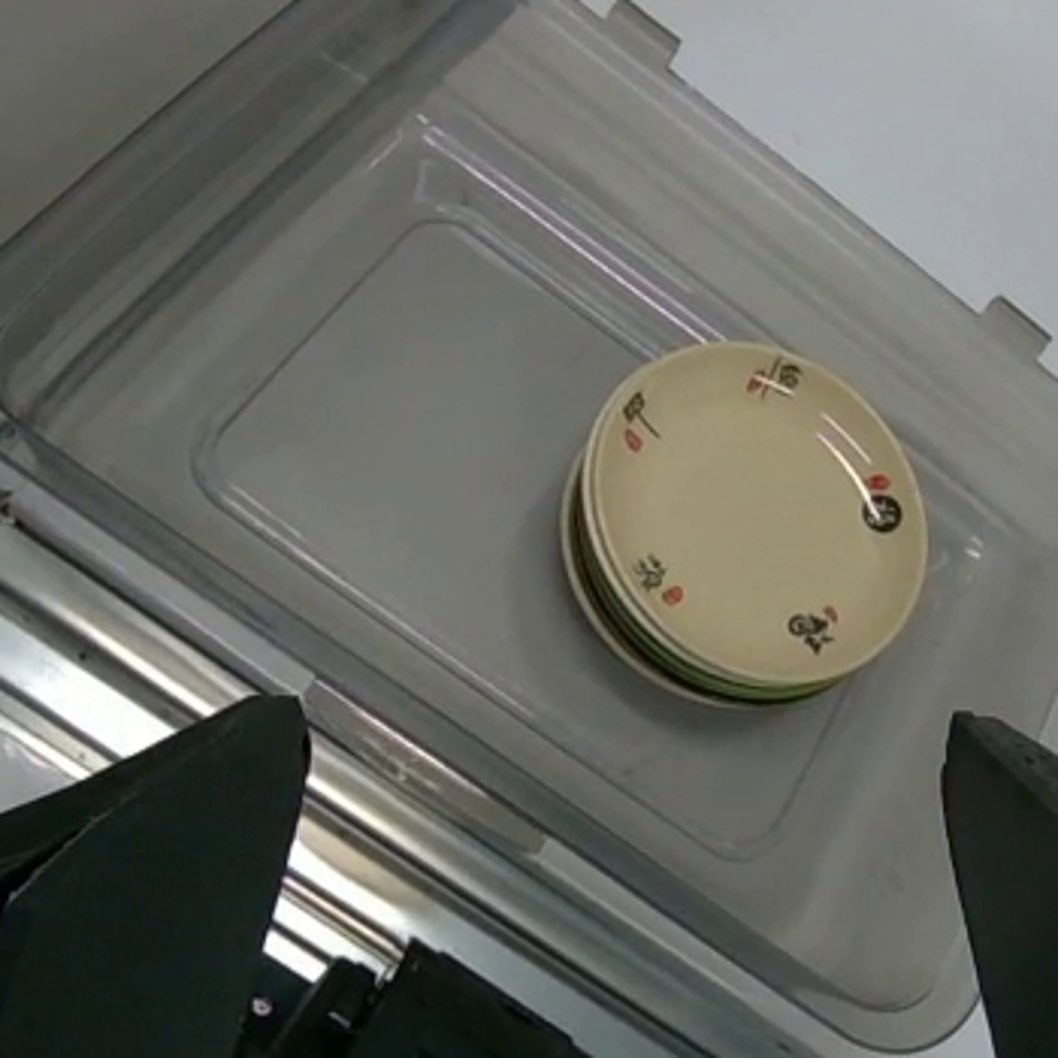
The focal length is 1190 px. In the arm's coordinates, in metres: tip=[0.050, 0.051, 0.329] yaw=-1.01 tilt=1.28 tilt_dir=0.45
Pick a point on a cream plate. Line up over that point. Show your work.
Cream plate: pixel (757, 518)
Where the gripper would land: (319, 943)
Error right in the image ≈ 0.154 m
Error up in the image ≈ 0.176 m
Image right, in the arm's axes = (cos(yaw), sin(yaw)) = (cos(-1.01), sin(-1.01)) = (0.532, -0.847)
Image up, in the arm's axes = (-sin(yaw), cos(yaw)) = (0.847, 0.532)
Move = error right × image right + error up × image up = 0.154 × (0.532, -0.847) + 0.176 × (0.847, 0.532) = (0.231, -0.037) m
New position = tip + move = (0.050, 0.051) + (0.231, -0.037) = (0.281, 0.014) m
Distance to move = √(0.231² + (-0.037)²) = 0.234 m
Lined up before moving (within 0.02 m)? 0.234 ≥ 0.02, so no
